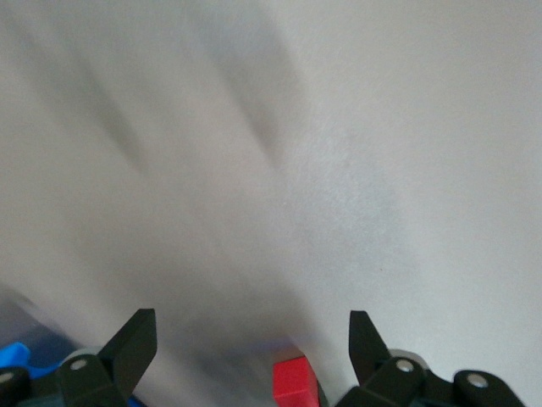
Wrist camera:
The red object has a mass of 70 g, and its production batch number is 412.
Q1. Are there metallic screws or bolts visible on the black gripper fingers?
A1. Yes, round metallic fasteners are visible on the black gripper fingers.

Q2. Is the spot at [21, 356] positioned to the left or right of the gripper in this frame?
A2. left

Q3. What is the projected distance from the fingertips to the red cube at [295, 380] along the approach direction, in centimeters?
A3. about 11.2 centimeters

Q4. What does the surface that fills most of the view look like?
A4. It is a plain, pale grey or off-white surface with soft shadows across it.

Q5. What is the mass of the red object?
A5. The mass of the red object is 70 g.

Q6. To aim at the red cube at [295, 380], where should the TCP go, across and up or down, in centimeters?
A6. right by 3.0 centimeters; down by 9.9 centimeters

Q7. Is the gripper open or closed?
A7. It is open.

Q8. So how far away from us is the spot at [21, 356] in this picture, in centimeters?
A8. about 24.6 centimeters

